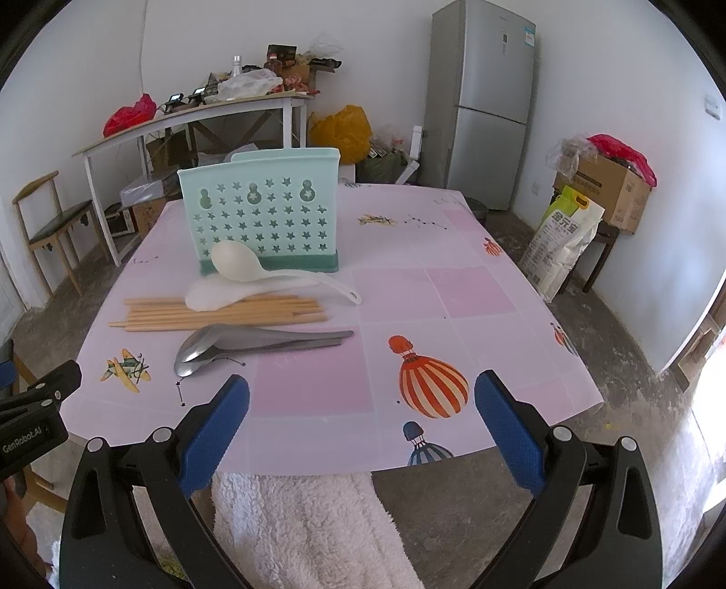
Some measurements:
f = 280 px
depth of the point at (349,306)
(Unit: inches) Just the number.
11.7
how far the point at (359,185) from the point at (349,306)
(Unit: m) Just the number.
0.428
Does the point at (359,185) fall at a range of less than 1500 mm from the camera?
Yes
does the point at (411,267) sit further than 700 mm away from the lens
No
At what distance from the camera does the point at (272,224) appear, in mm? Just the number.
298
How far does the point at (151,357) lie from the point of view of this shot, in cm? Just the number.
21.9
